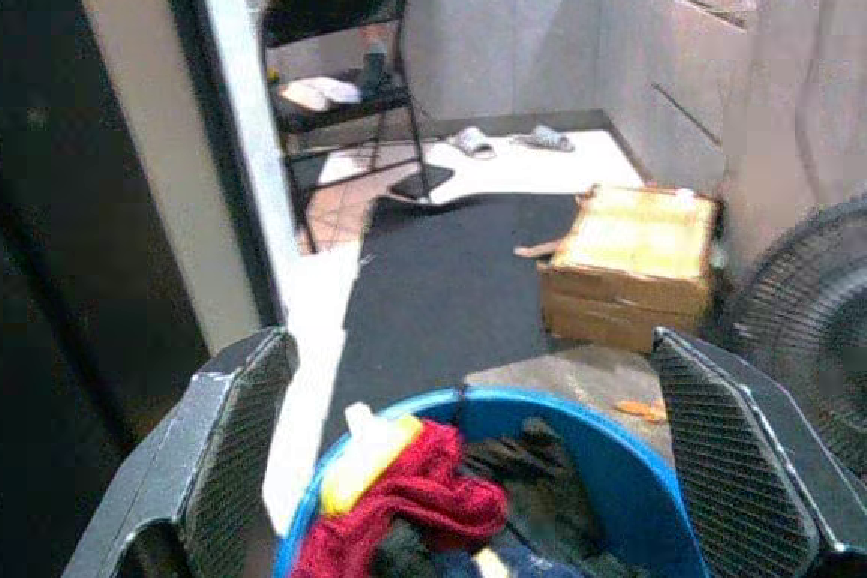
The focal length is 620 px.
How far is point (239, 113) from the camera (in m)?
1.073
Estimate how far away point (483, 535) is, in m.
0.452
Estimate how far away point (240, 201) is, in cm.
109.8
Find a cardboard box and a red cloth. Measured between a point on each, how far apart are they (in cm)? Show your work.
Cardboard box: at (629, 273), depth ≈ 119.1 cm
Red cloth: at (458, 511), depth ≈ 44.7 cm
Gap in the image plane ≈ 44.3 cm
Depth gap = 119.1 - 44.7 = 74.4 cm
Straight-line distance = sqrt(gap in the image plane^2 + depth gap^2) = sqrt(44.3^2 + 74.4^2) = 86.6 cm
